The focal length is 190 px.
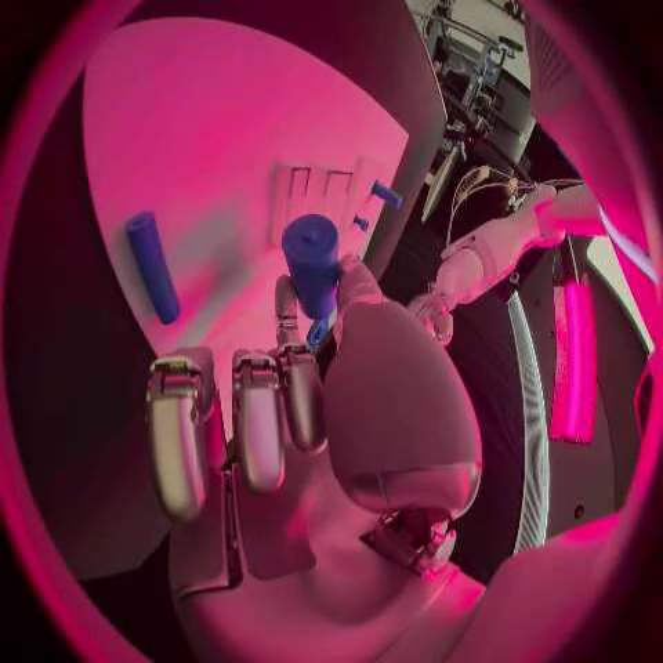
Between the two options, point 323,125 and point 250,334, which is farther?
point 250,334

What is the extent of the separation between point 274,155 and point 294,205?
3.5cm

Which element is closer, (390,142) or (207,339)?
(207,339)

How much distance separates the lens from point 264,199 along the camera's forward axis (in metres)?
0.115

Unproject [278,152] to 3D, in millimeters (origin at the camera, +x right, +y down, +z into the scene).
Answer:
(-32, -94, 100)

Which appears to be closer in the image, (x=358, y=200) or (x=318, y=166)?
(x=318, y=166)

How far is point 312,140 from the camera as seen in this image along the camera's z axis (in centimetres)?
11.4

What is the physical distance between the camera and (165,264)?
0.069m

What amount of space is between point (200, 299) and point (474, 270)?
1.454ft

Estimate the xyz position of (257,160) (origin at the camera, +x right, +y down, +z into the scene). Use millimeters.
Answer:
(-43, -83, 92)

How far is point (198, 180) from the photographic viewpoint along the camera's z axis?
0.231 ft

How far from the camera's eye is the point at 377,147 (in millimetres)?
188

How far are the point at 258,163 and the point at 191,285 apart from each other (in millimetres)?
76

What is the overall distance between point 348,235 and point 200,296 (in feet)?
0.679

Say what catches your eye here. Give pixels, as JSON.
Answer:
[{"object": "cylinder", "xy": [312, 261]}, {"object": "board", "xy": [207, 125]}, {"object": "rod", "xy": [152, 265]}]

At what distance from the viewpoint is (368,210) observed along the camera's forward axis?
0.264m

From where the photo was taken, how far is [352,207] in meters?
0.220

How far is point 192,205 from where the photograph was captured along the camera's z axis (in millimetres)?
75
